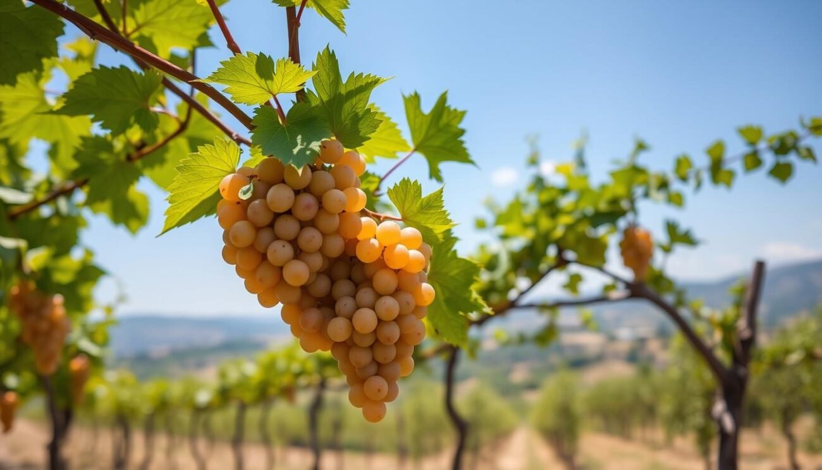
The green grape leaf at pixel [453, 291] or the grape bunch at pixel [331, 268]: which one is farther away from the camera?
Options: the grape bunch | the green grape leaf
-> the green grape leaf
